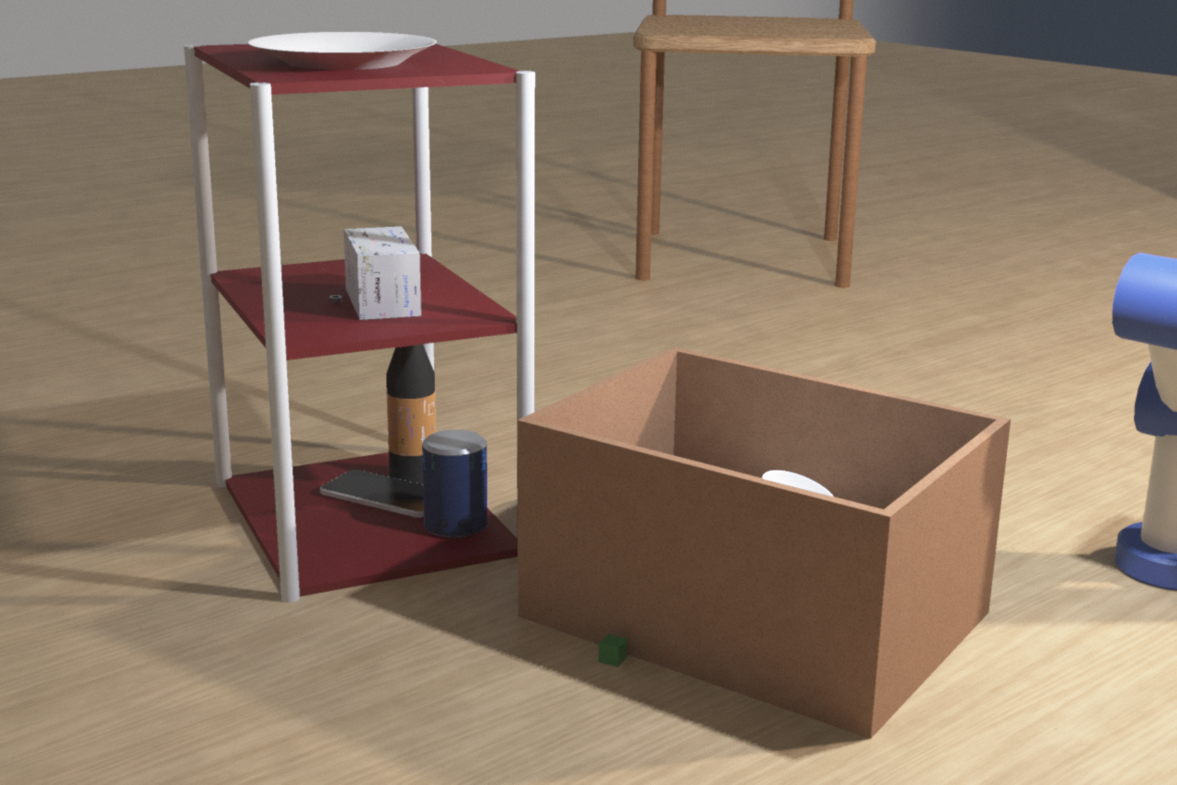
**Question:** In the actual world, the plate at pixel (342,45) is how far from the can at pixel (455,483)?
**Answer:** 1.6 ft

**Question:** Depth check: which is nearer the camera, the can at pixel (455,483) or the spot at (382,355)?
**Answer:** the can at pixel (455,483)

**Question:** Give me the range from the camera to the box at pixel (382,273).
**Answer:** 5.2 ft

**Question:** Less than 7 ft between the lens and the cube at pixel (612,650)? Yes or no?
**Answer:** yes

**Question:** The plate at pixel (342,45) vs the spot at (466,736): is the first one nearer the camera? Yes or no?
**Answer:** no

